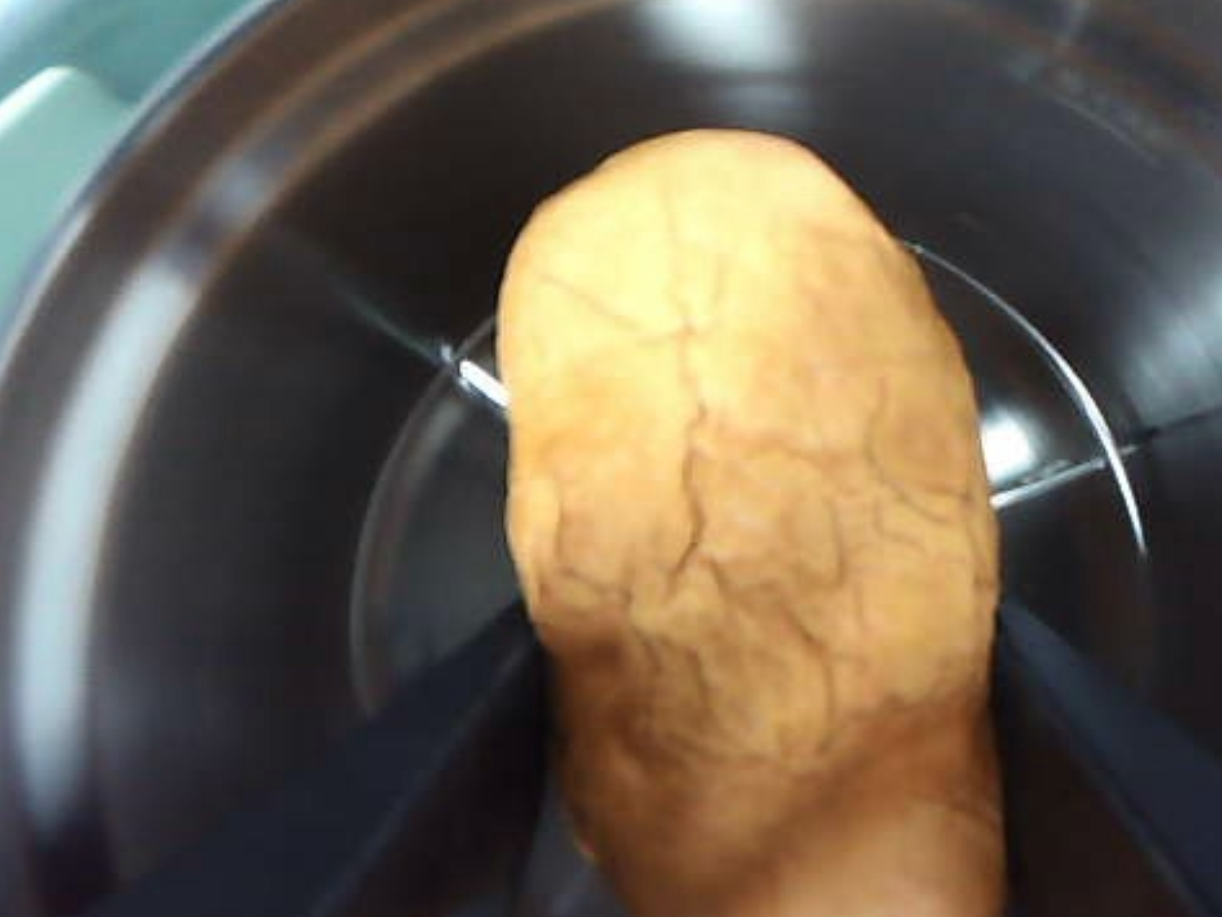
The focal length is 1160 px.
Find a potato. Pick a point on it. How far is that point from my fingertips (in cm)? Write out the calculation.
Where the fingertips would meet: pixel (768, 632), depth ≈ 12.3 cm
Potato: pixel (755, 535), depth ≈ 10.5 cm
Ahead = object depth − fingertip depth = 10.5 − 12.3 = -1.8 cm
Right of the fingertips ≈ -0.1 cm
Down from the fingertips ≈ -1.3 cm
Straight-line distance = √(ahead² + right² + down²) = √((-1.8)² + (-0.1)² + (-1.3)²) = 2.2 cm
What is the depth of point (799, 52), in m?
0.14
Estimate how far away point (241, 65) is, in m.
0.11
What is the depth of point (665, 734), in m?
0.10
